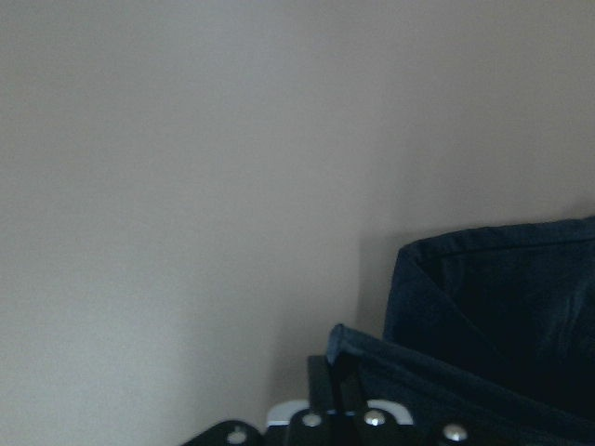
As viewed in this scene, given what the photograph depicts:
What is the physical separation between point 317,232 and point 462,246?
0.081 metres

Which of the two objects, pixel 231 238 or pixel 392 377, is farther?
pixel 231 238

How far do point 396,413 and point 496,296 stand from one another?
150 millimetres

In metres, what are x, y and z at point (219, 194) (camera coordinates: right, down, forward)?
(-0.043, -0.017, 0.238)

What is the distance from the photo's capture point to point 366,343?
0.508ft

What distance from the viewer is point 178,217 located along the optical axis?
232mm

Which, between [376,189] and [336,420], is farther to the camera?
[376,189]

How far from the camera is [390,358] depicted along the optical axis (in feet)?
0.518

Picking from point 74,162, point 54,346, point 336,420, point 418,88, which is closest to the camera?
point 336,420

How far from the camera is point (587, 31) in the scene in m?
0.305

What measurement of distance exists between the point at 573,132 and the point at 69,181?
0.304 metres

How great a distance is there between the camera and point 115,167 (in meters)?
0.236

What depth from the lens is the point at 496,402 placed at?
0.166m

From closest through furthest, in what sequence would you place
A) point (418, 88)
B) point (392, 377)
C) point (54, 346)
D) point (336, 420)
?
point (336, 420) < point (392, 377) < point (54, 346) < point (418, 88)

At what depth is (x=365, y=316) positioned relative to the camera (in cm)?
22.7

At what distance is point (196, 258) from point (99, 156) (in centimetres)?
7.9

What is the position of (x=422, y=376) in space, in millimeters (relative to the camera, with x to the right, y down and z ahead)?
(46, 56, 161)

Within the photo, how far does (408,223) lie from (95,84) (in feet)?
0.642

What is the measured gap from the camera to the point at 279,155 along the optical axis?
248 mm

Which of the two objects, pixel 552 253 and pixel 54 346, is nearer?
pixel 54 346

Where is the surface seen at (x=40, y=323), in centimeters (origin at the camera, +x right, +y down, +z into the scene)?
(-12.5, 4.8, 20.9)

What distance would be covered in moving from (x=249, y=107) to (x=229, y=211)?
0.213 feet

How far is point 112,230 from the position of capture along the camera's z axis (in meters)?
0.226
